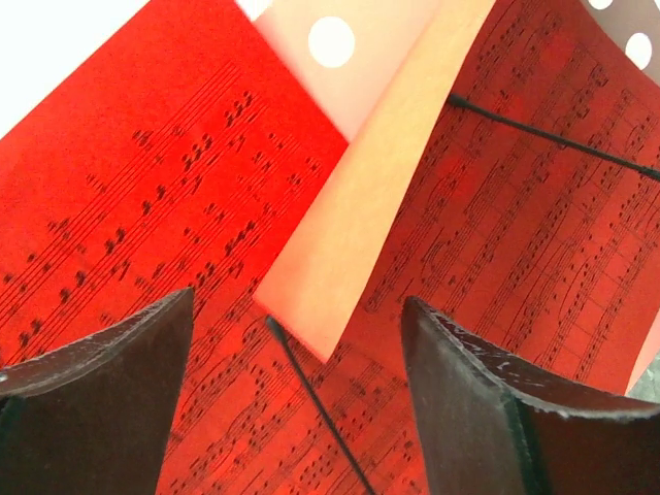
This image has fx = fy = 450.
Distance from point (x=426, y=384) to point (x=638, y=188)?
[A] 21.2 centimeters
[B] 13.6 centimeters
[A]
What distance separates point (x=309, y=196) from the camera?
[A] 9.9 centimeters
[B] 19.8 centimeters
[B]
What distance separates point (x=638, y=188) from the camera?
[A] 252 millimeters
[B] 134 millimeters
[A]
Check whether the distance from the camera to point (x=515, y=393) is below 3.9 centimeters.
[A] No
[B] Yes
[A]
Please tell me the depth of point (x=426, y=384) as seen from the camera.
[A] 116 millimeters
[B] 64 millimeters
[A]
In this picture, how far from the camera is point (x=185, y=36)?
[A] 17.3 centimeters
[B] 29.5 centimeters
[A]
